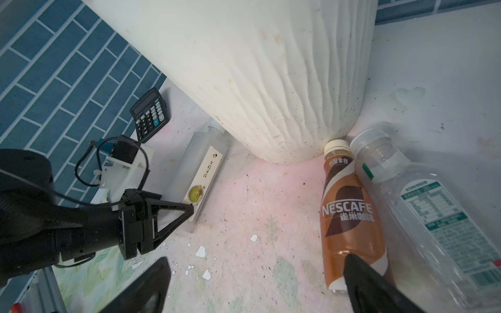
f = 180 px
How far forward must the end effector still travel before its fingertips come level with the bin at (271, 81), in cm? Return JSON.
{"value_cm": 9.5}
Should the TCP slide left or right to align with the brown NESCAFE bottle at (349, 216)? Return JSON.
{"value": "right"}
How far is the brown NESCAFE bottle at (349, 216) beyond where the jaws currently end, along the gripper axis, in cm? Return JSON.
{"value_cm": 6.8}
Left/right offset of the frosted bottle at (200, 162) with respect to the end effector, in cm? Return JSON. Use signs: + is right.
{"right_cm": -9.0}
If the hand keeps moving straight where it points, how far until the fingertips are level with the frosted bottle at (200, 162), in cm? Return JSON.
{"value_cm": 21.3}
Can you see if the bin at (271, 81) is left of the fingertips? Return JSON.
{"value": false}
